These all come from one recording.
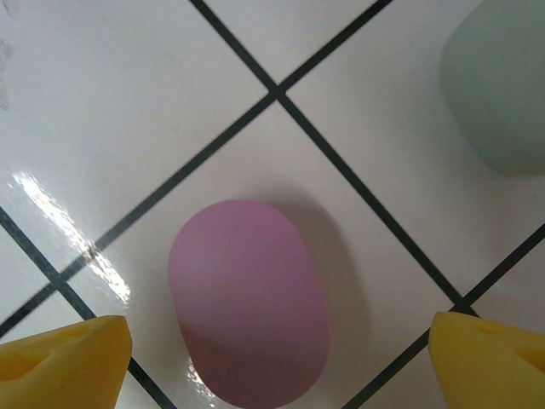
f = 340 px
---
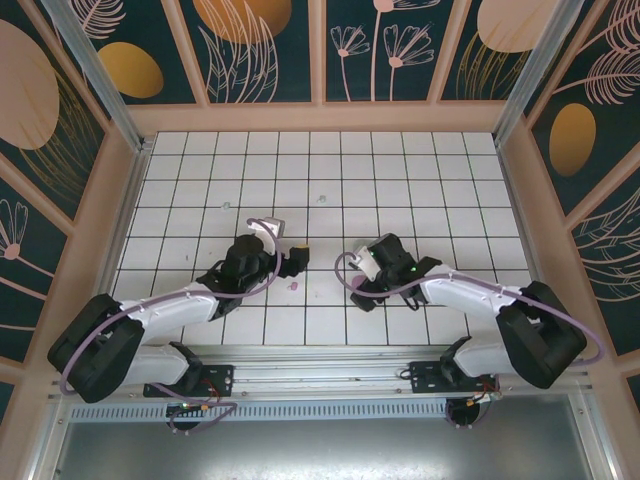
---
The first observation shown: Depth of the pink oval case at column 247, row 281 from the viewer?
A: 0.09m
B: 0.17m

A: 0.09m

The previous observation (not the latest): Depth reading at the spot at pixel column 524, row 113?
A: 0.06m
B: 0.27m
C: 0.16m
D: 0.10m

D: 0.10m

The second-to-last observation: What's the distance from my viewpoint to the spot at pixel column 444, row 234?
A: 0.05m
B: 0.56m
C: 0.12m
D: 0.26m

C: 0.12m

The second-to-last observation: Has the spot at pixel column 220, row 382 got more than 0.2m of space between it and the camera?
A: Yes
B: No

B: No

